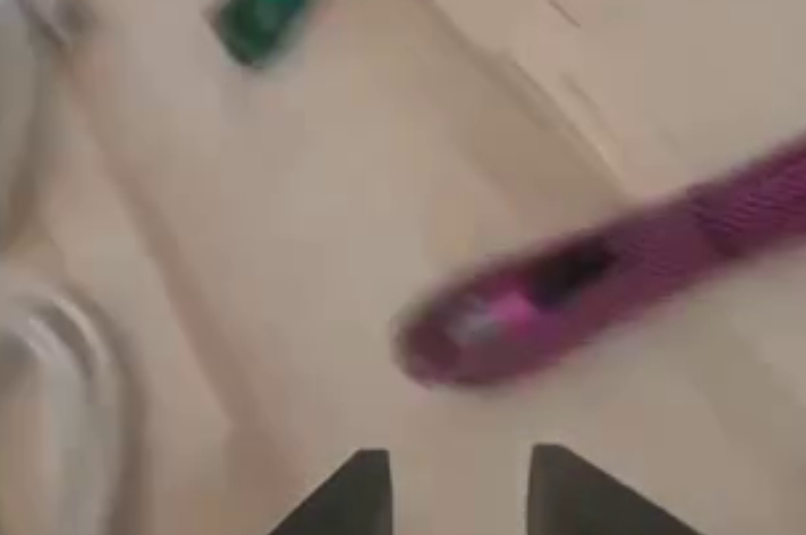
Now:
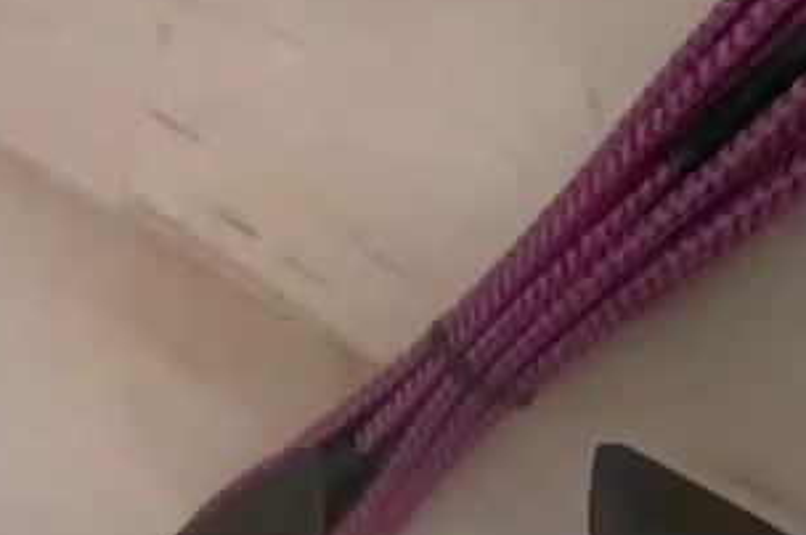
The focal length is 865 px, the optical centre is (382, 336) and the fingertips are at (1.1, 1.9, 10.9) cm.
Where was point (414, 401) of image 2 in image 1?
[649, 237]
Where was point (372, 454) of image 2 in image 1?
[601, 267]
